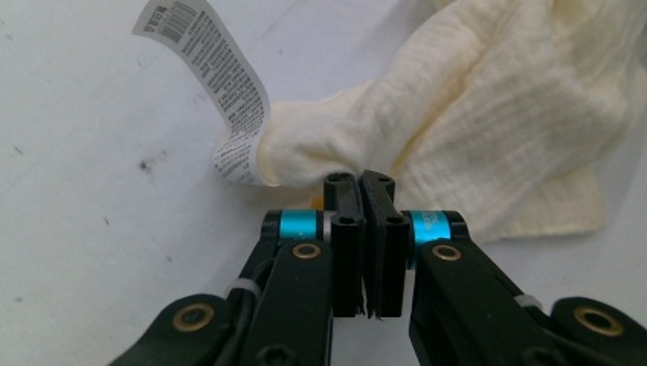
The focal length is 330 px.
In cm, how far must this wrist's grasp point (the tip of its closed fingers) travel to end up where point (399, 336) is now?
5.3

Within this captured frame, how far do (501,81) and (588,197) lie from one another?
0.071 meters

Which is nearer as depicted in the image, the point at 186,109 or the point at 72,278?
the point at 72,278

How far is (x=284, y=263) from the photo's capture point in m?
0.068

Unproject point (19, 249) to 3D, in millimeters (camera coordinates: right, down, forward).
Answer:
(-121, 26, 130)

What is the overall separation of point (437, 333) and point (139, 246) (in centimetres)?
11.6

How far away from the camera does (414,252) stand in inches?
3.10

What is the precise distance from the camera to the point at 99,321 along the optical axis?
121 mm

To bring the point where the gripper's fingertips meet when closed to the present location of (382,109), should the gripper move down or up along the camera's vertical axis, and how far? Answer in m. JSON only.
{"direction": "up", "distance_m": 0.034}

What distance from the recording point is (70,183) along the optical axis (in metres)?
0.141

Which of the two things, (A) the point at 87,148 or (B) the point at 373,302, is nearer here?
(B) the point at 373,302

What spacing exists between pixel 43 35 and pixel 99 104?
58mm

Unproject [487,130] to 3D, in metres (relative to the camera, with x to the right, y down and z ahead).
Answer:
(0.059, -0.019, 0.118)

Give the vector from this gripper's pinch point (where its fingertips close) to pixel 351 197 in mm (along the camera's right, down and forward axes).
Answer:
(-2, -3, -22)

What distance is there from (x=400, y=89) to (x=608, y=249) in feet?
0.363

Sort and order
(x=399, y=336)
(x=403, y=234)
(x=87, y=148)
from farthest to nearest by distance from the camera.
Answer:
(x=87, y=148) > (x=399, y=336) > (x=403, y=234)

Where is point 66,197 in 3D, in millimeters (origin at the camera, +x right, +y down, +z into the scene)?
(-109, 6, 139)

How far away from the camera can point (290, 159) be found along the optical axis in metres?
0.111

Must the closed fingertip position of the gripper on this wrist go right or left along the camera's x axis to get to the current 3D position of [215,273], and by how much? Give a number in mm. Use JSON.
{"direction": "left", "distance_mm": 52}

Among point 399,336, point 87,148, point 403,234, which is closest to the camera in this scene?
point 403,234

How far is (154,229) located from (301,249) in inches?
3.48

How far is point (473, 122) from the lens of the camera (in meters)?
0.118

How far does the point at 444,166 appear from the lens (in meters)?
0.123

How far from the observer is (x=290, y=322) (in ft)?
0.175

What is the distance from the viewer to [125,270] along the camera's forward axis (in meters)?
0.128

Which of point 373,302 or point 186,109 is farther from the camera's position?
point 186,109

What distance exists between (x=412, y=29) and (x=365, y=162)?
10.8cm
